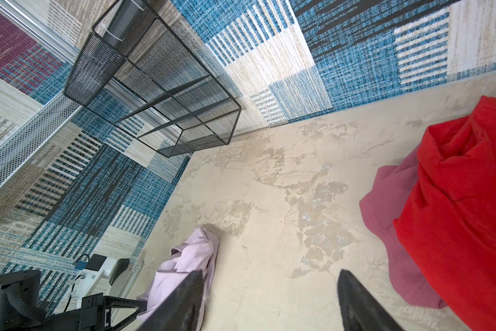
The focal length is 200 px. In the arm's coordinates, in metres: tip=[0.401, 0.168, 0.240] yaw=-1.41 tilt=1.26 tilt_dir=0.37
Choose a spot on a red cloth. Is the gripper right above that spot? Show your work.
Red cloth: at (473, 225)
Where the gripper would land: (371, 326)
Error right in the image ≈ 0.120 m
Error up in the image ≈ 0.053 m
Image right, in the arm's axes = (cos(yaw), sin(yaw)) = (cos(-1.41), sin(-1.41)) = (0.160, -0.987)
Image up, in the arm's axes = (-sin(yaw), cos(yaw)) = (0.987, 0.160)
Move = error right × image right + error up × image up = 0.120 × (0.160, -0.987) + 0.053 × (0.987, 0.160) = (0.072, -0.110) m
Target = tip + move = (0.401, 0.168) + (0.072, -0.110) = (0.473, 0.058) m
Length of the move = √(0.072² + (-0.110)²) = 0.131 m
Lined up (within 0.02 m)? 0.131 ≥ 0.02, so no
